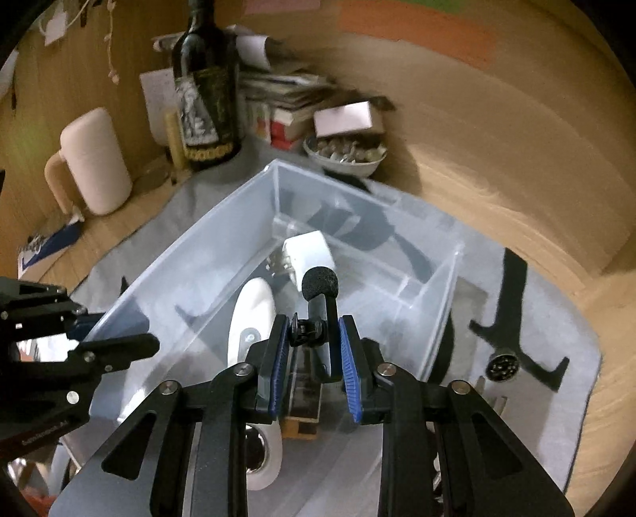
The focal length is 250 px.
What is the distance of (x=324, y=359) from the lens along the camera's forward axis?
110mm

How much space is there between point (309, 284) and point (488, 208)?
30.7cm

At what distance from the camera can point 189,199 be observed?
259 millimetres

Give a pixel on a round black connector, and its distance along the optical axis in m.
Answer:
[503, 368], 0.151 m

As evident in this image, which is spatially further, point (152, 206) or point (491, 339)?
point (152, 206)

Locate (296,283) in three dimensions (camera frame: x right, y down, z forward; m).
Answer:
(-0.014, 0.017, 0.197)

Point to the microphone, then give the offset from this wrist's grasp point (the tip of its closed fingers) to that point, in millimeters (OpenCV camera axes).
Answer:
(320, 286), offset (3, -24, -3)

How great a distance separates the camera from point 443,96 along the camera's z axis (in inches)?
8.69

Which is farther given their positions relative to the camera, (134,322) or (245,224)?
(245,224)

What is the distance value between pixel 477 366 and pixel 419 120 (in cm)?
29.6

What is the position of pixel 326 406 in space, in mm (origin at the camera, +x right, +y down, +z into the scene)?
(9, 99, 148)

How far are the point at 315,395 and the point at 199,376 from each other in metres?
0.085

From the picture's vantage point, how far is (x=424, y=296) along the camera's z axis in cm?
18.4

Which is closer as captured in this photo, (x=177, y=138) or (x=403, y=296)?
(x=403, y=296)

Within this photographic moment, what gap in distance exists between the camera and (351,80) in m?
0.270

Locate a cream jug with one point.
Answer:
(93, 158)

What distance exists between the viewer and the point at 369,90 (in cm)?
26.9

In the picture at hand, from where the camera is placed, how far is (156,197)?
0.288 m

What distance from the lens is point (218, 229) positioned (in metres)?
0.163

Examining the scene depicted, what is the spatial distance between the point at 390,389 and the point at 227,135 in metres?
0.291
